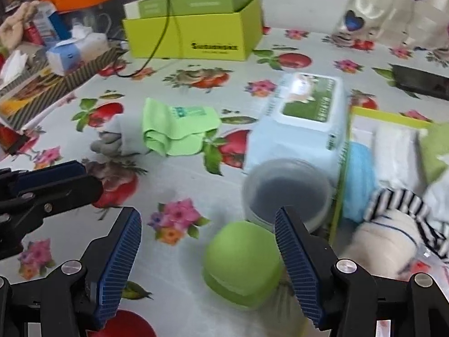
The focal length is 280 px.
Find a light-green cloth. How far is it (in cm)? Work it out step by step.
Position in the image: (173, 129)
Edges: (141, 124), (205, 134)
Span in pixels = √((205 - 141)² + (134 - 124)²) = 65 px
Actual span ≈ 8.4 cm
Depth = focal length × actual span / span in pixels = 280 × 8.4 / 65 = 36.2 cm
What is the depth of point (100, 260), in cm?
8.0
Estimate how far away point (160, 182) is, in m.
0.312
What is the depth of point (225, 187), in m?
0.293
